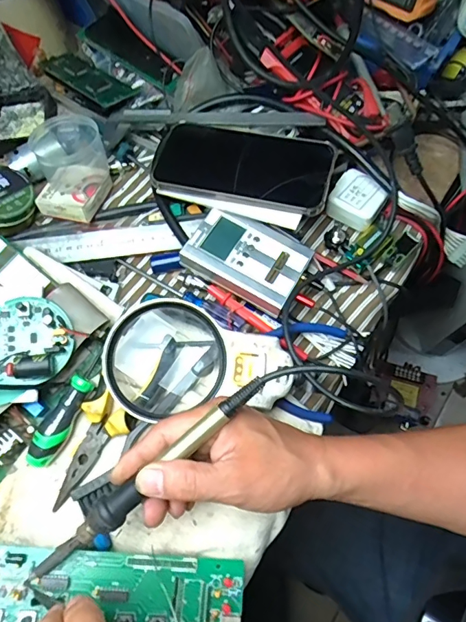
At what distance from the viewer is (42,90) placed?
1.658 feet

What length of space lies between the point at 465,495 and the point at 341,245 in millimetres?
229

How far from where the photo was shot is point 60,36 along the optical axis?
0.501 meters

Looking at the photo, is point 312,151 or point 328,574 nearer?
point 312,151

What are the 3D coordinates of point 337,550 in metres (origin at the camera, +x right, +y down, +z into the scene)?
(0.113, 0.258, 0.492)

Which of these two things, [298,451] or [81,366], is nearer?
[298,451]

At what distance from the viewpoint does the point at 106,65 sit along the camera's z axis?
1.631 feet

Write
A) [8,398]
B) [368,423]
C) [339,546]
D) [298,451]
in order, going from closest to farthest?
[298,451], [8,398], [339,546], [368,423]

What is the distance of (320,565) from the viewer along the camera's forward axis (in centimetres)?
51.0

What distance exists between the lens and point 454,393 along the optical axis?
1.040m

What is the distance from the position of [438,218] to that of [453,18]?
0.663 ft

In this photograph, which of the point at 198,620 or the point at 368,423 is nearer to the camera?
the point at 198,620

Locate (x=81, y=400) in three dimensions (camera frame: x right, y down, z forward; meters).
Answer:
(-0.125, 0.074, 0.378)

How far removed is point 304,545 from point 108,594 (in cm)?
26.3

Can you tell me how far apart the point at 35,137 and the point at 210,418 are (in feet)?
1.142

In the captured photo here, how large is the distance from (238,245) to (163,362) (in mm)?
124

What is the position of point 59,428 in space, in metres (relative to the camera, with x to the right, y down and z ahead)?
(-0.141, 0.095, 0.370)

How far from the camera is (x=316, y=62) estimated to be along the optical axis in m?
0.426

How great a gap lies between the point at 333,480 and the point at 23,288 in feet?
0.961

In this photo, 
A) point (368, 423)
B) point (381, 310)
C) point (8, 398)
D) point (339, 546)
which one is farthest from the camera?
point (368, 423)

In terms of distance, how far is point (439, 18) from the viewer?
0.459 metres

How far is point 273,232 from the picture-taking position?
0.414 meters

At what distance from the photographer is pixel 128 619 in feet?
1.038
